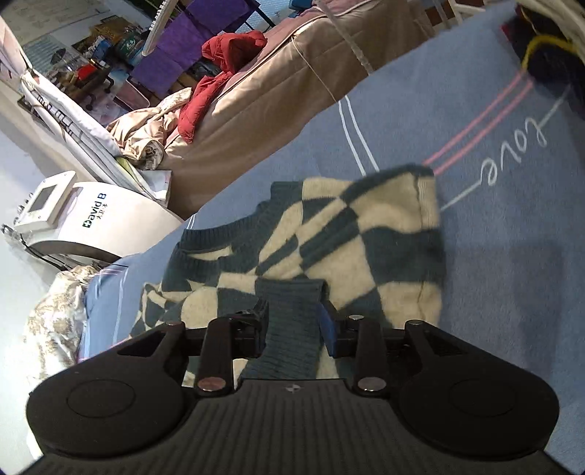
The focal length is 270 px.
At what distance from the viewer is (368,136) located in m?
0.24

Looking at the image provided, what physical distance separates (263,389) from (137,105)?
7.622ft

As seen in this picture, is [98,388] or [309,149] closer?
[98,388]

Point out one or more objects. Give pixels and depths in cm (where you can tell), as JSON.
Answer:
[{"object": "floral pillow", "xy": [51, 322]}, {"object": "red garment", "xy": [219, 55], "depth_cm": 87.7}, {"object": "teal-and-cream checkered sweater", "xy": [366, 238]}, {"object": "white machine", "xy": [91, 219], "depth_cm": 85.4}, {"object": "brown-covered bed", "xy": [293, 73], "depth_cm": 81.3}, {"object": "blue striped bedsheet", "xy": [475, 128], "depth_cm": 15.6}]

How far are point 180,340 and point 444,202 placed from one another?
0.17 m

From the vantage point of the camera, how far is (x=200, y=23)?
4.239 feet

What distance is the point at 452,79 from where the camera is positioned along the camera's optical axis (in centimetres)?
18.1

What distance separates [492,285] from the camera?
0.403 feet

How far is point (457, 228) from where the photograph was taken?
0.15m

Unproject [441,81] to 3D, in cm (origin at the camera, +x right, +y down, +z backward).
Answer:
(13.1, -14.5, -19.2)

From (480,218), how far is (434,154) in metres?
0.07

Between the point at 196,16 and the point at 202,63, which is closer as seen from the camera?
the point at 196,16

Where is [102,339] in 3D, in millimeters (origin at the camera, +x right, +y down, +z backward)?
(-515, 263, -553)

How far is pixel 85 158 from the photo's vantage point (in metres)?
0.92

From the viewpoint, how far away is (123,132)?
103.8 cm

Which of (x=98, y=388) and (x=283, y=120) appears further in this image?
(x=283, y=120)

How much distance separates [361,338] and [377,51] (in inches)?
39.08

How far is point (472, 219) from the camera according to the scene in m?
0.14
